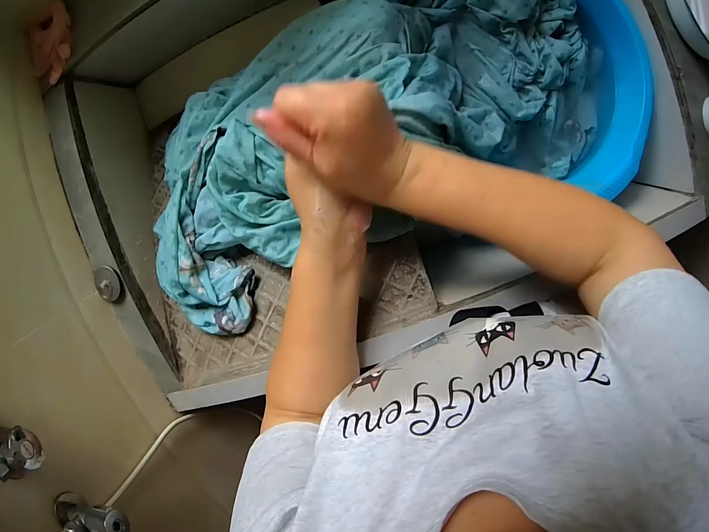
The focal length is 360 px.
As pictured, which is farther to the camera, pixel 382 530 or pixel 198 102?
pixel 198 102

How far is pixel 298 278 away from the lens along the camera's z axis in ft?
0.967

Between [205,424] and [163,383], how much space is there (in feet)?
0.435

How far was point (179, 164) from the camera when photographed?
14.79 inches

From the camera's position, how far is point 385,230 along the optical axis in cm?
36.3

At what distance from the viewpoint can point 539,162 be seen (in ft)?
1.395

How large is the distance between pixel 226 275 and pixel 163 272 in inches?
3.18

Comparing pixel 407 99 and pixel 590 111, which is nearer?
pixel 407 99

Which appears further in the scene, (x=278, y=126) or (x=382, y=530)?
(x=278, y=126)

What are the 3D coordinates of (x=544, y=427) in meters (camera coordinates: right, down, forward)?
(0.097, 0.085, 0.152)

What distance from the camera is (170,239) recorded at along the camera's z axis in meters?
0.360

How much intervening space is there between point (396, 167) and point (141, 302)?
35.1 cm

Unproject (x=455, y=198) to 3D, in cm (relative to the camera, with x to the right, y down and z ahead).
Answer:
(7.1, -4.7, 24.1)

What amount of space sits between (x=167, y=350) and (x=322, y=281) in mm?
262

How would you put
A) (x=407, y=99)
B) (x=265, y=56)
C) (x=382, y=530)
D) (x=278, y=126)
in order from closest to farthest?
(x=382, y=530)
(x=278, y=126)
(x=407, y=99)
(x=265, y=56)

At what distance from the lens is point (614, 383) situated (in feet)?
0.534

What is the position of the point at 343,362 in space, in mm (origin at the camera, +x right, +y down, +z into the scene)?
(-10, 88, 318)

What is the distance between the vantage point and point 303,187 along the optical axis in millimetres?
264

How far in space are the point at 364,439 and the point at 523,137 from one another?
0.409 m

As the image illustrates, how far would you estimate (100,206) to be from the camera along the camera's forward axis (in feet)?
1.148

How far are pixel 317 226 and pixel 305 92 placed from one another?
0.101 metres

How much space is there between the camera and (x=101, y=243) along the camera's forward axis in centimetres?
35.1

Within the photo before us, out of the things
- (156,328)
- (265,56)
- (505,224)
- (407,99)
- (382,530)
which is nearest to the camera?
(382,530)
